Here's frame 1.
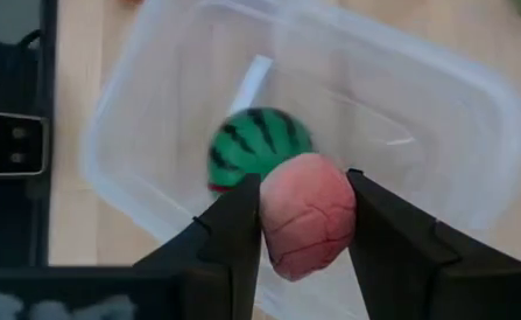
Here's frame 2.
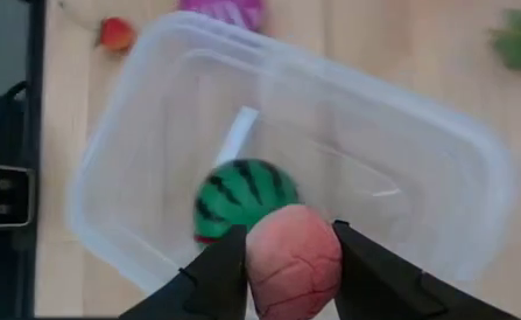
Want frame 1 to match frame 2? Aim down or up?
up
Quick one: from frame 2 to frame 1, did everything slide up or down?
up
